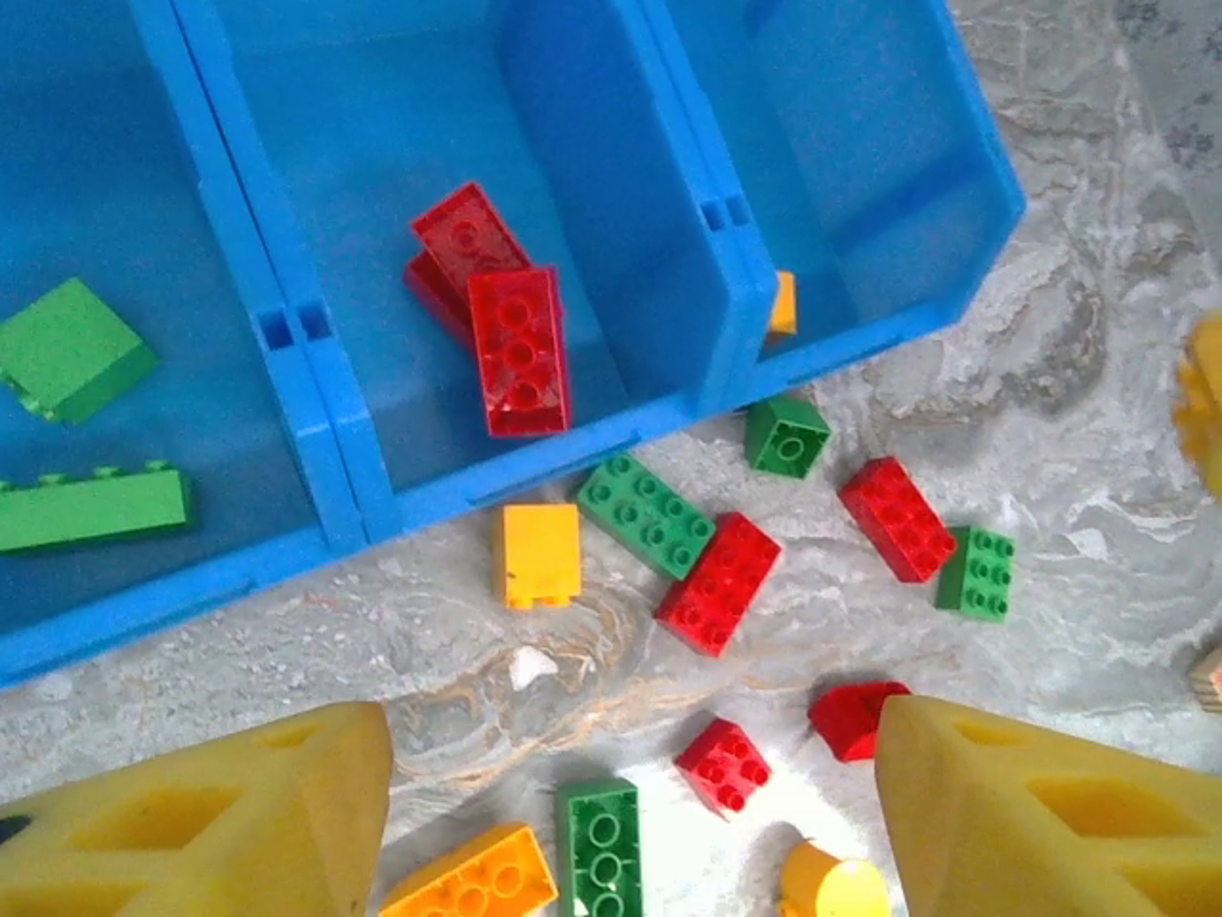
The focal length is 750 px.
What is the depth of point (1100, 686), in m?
0.454
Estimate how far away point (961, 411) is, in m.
0.446
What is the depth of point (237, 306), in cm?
31.1
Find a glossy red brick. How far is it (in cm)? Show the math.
Pixel: (516, 304)
Endpoints: (511, 272), (530, 435)
Span in the image = √((530 − 511)² + (435 − 272)²) = 164 px
True span ≈ 6.4 cm
Depth = focal length × true span / span in the image = 750 × 6.4 / 164 = 29.3 cm
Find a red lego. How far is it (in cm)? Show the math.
Pixel: (701, 610)
Endpoints: (683, 640), (753, 526)
Span in the image = √((753 − 683)² + (640 − 526)²) = 134 px
True span ≈ 6.4 cm
Depth = focal length × true span / span in the image = 750 × 6.4 / 134 = 35.8 cm
